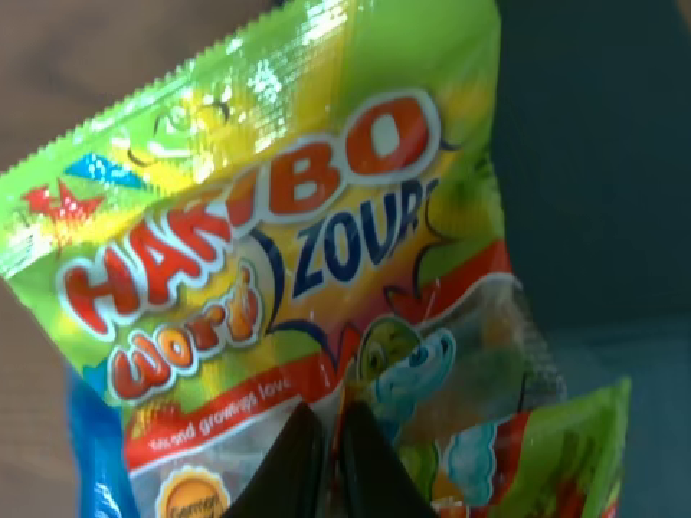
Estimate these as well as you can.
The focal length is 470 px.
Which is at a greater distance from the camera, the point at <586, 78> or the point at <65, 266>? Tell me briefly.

Probably the point at <586, 78>.

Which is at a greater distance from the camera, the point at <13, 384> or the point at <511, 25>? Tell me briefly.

Probably the point at <13, 384>.

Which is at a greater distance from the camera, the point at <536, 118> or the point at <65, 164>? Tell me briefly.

Probably the point at <536, 118>.

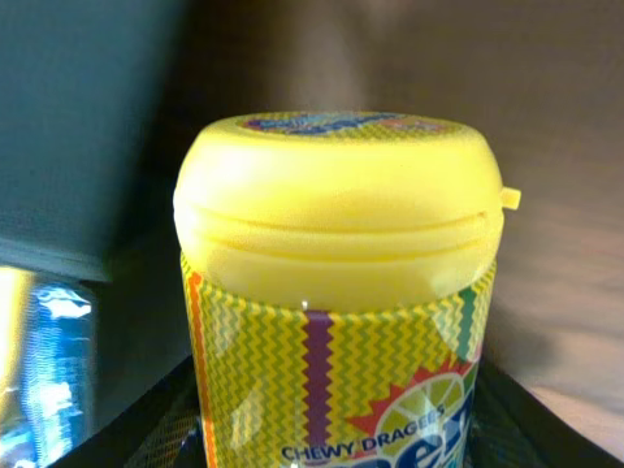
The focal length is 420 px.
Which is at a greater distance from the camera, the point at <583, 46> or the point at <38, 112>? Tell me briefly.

Probably the point at <583, 46>.

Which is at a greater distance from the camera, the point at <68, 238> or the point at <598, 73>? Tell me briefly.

Probably the point at <598, 73>.

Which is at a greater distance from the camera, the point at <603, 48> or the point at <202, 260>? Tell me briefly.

Probably the point at <603, 48>.

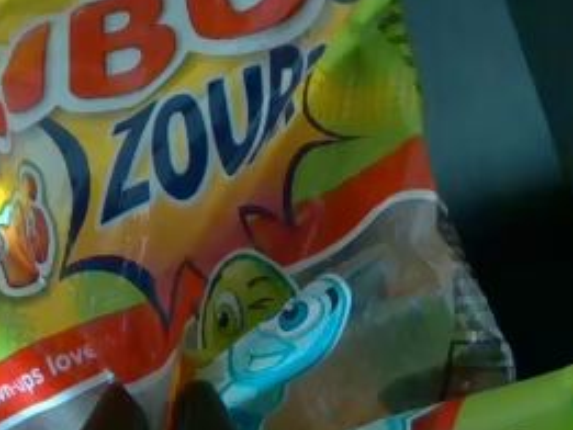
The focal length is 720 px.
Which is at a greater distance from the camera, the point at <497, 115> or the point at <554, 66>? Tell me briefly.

Probably the point at <497, 115>.

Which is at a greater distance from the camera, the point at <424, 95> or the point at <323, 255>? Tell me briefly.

Probably the point at <424, 95>.

